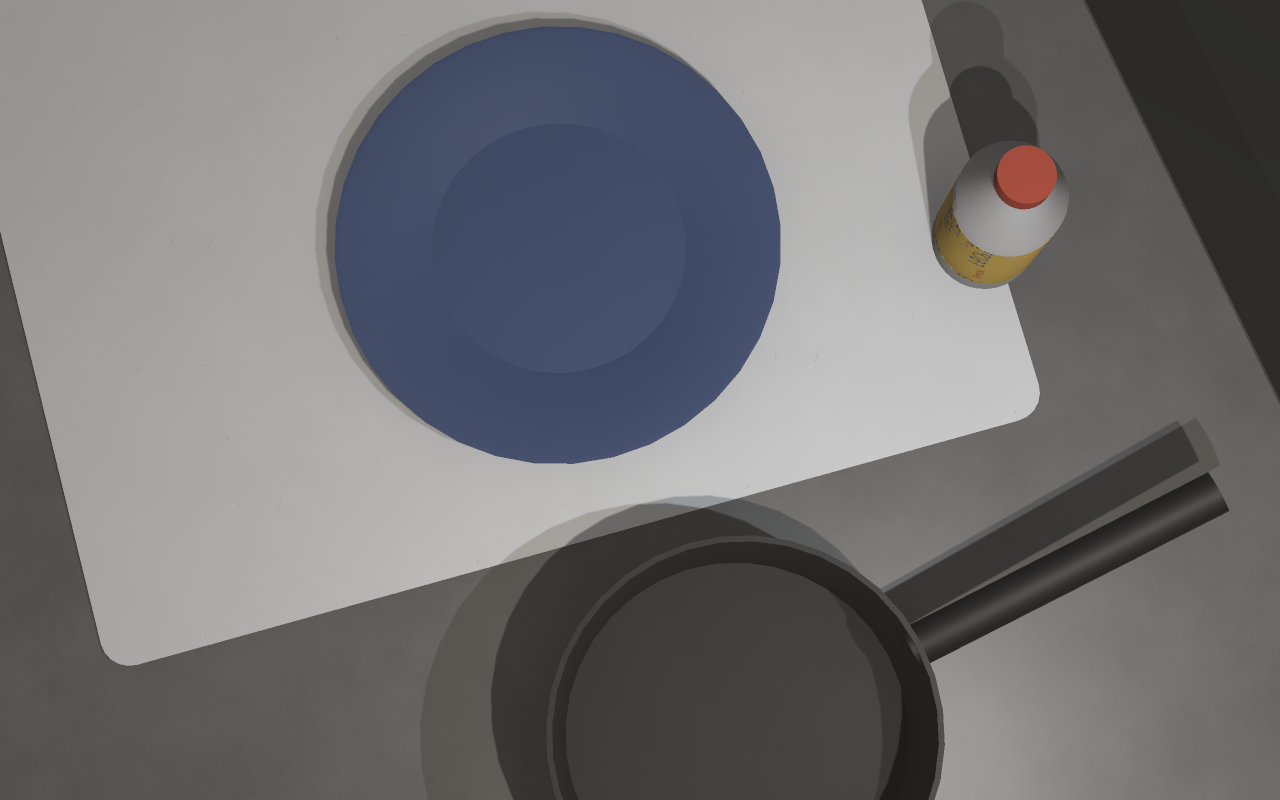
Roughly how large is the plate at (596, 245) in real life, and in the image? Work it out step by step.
True span ≈ 24.8 cm
Edges: (335, 245), (780, 245)
Apparent span = 780 − 335 = 445 px
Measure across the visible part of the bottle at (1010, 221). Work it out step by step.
True span ≈ 5.6 cm
Edges: (952, 187), (1046, 243)
Apparent span = √((1046 − 952)² + (243 − 187)²) = 109 px
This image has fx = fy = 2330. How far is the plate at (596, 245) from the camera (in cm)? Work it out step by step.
Depth = focal length × true span / apparent span = 2330 × 24.8 / 445 = 129.9 cm
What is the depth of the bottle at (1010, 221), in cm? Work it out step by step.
Depth = focal length × true span / apparent span = 2330 × 5.6 / 109 = 119.7 cm
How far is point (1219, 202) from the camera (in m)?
2.15
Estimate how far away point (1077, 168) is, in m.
1.33
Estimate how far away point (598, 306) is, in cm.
131.0
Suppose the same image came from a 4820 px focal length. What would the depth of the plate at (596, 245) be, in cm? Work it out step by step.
Depth = focal length × true span / apparent span = 4820 × 24.8 / 445 = 268.6 cm
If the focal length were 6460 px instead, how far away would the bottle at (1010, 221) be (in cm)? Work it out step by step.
Depth = focal length × true span / apparent span = 6460 × 5.6 / 109 = 331.9 cm
